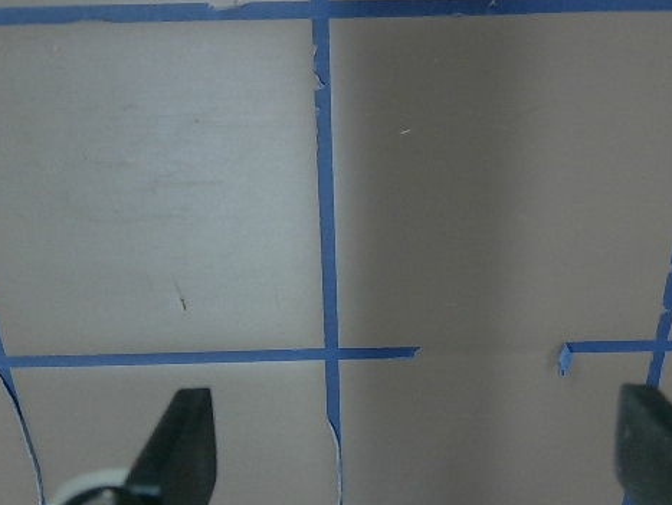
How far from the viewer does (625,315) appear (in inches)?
18.51

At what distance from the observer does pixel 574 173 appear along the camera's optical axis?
426 mm

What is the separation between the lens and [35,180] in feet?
1.43

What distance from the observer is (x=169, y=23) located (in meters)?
0.39

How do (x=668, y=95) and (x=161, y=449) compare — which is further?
(x=668, y=95)

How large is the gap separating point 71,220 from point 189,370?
0.14 meters

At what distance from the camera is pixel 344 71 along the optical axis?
1.321 ft

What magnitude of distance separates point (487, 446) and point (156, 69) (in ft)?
1.20

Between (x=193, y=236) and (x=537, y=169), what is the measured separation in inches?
9.01

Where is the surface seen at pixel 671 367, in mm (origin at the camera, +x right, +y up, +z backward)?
(248, -85, -488)

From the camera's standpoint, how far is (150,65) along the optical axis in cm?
40.3

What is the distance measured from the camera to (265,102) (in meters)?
0.41

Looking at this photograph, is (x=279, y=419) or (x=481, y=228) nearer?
(x=481, y=228)

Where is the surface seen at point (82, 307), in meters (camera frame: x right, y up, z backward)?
(-0.175, -0.038, -0.475)

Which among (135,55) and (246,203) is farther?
(246,203)

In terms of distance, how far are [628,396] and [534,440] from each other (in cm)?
41.3

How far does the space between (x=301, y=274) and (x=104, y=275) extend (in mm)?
133

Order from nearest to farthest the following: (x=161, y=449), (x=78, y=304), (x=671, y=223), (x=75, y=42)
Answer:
1. (x=161, y=449)
2. (x=75, y=42)
3. (x=671, y=223)
4. (x=78, y=304)

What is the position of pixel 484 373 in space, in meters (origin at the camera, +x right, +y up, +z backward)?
(0.109, -0.089, -0.494)

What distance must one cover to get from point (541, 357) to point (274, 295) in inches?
7.84

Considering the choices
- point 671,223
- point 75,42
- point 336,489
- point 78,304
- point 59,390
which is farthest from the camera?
point 336,489

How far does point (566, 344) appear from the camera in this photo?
481 mm

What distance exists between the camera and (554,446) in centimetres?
52.3
